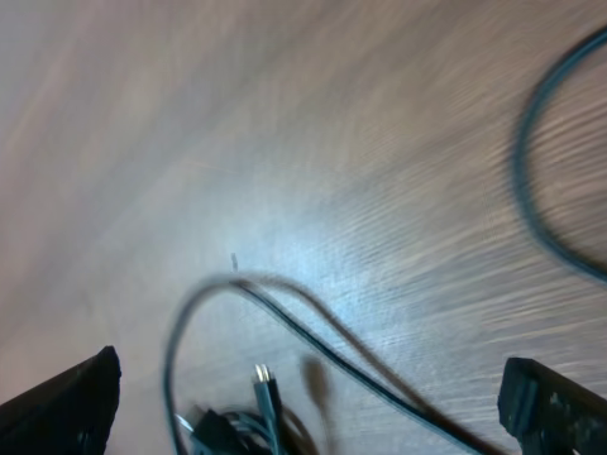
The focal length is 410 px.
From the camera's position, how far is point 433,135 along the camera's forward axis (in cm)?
19.4

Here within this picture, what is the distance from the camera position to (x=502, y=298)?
0.571 feet

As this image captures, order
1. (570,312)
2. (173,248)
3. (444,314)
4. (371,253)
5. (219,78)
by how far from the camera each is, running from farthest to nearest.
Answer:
(173,248) → (219,78) → (371,253) → (444,314) → (570,312)

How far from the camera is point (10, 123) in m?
0.550

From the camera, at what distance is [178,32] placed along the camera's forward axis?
1.053ft

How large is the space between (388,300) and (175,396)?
203mm

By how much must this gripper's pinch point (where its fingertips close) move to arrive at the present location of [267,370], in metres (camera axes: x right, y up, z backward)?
(-0.025, -0.055, -0.163)

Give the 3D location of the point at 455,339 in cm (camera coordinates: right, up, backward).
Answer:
(7.0, -5.1, -18.6)

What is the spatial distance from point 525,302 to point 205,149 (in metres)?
0.228

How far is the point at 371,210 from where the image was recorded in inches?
8.45

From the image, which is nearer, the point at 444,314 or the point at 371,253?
the point at 444,314

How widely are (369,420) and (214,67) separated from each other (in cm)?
25.1

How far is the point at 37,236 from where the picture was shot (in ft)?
1.604

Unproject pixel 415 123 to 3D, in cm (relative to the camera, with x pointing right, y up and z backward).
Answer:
(5.5, 5.1, -20.0)

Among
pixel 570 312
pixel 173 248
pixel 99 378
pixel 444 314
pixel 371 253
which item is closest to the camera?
pixel 99 378

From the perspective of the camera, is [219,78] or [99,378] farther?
[219,78]

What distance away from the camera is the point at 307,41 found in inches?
9.55

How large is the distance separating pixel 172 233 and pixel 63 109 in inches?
9.52

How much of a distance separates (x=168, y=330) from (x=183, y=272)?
0.051 metres

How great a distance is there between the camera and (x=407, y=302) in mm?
201

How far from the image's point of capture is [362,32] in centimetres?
22.0

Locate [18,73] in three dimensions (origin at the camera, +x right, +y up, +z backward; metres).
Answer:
(-0.344, 0.186, -0.501)

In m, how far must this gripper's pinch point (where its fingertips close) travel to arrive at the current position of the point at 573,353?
0.122

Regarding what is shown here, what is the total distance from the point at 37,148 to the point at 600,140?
1.806 feet

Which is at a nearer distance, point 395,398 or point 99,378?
point 99,378

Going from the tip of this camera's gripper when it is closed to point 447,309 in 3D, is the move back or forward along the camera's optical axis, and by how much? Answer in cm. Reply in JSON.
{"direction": "forward", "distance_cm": 9.4}

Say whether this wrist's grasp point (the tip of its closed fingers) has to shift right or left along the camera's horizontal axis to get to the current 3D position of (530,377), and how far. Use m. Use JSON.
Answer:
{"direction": "right", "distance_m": 0.046}
